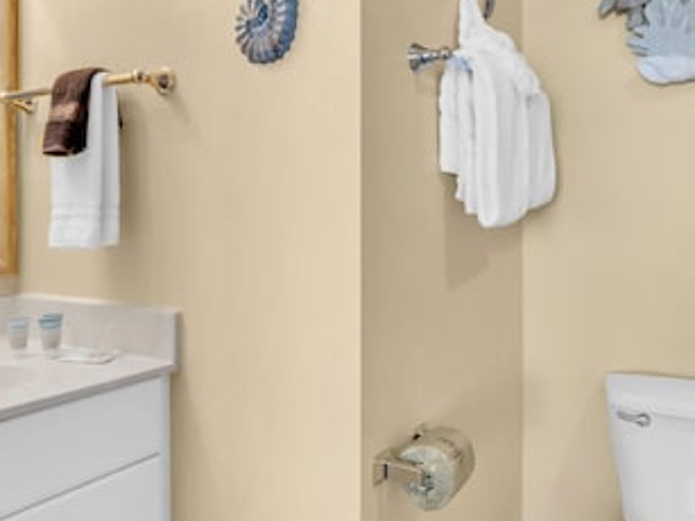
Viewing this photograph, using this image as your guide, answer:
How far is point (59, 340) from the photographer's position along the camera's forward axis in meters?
1.52

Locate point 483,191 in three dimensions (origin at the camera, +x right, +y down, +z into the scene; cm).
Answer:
(30, -15, 130)

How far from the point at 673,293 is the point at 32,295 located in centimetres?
169

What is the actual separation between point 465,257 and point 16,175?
1.18 meters

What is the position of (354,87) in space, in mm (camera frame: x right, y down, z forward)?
(16, -312, 1076)

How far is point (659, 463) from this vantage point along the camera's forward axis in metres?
1.47

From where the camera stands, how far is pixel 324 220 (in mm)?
1126

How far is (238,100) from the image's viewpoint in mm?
1238

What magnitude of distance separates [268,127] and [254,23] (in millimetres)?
201

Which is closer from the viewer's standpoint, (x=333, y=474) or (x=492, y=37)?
(x=333, y=474)

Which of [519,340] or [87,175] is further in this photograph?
[519,340]

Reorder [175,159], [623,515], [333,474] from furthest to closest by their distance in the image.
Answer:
[623,515], [175,159], [333,474]

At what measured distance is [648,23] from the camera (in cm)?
157

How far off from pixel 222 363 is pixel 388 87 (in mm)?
651

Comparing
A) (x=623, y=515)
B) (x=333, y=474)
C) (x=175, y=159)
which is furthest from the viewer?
(x=623, y=515)

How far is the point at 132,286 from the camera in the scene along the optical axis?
1459 mm

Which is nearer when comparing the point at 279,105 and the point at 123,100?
the point at 279,105

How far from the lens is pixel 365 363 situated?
1116mm

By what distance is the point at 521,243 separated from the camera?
1835mm

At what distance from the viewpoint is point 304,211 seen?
45.4 inches

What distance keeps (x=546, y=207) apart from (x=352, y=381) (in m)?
0.98

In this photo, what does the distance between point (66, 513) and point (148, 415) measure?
0.22 meters

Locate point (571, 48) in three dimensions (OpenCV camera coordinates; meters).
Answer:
(0.66, -0.63, 1.71)
